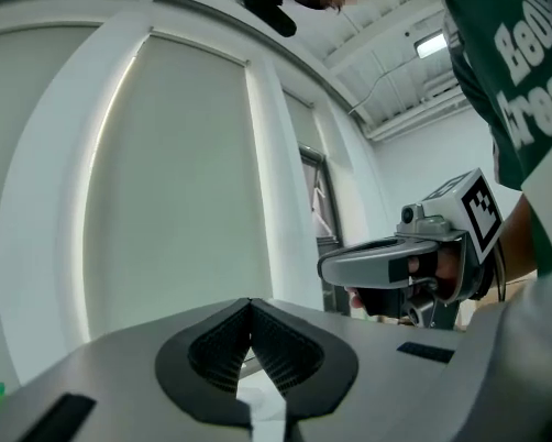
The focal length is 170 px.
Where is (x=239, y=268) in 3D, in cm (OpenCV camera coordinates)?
(-15.3, 20.5, 67.6)

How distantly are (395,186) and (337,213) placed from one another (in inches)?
60.37

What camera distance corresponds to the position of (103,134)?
386mm

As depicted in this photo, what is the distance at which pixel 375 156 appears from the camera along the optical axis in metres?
2.24

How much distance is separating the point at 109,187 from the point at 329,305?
1.66m

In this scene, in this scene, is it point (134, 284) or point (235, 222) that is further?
point (235, 222)

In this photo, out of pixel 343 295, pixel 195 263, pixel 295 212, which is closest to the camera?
pixel 195 263

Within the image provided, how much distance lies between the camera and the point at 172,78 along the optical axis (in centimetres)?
61.3

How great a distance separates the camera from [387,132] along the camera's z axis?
2.08 metres

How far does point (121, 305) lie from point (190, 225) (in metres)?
0.38

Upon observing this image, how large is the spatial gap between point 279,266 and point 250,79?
1.27 m

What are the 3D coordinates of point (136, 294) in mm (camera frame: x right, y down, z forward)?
(-452, 250, 407)

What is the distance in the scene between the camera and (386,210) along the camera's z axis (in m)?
1.86

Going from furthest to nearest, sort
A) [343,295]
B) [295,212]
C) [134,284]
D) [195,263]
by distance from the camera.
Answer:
1. [343,295]
2. [295,212]
3. [195,263]
4. [134,284]

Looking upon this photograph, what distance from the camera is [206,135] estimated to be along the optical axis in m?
0.70

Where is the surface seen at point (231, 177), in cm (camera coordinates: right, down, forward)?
(-20.6, -20.6, 74.4)

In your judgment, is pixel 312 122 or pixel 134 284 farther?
pixel 312 122

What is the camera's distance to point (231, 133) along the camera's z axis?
800mm

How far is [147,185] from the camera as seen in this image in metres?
0.49

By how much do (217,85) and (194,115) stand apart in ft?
1.15

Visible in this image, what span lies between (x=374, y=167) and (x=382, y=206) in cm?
55.5

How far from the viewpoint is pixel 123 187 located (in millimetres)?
432

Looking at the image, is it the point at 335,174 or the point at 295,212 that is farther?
the point at 335,174
